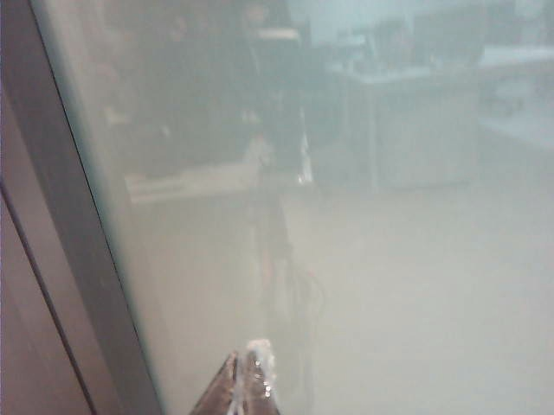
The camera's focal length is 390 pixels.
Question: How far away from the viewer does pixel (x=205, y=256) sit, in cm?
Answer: Maybe 34.7 centimeters.

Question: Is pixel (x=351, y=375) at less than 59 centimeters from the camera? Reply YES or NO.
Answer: YES.

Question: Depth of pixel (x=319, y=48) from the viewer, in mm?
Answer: Roughly 291 millimeters.

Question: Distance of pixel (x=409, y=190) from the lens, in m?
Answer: 0.326 meters.

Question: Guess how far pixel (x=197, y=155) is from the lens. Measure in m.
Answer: I'd say 0.317 meters.

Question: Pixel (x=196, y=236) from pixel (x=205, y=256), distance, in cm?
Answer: Best guess: 2.0 centimeters.

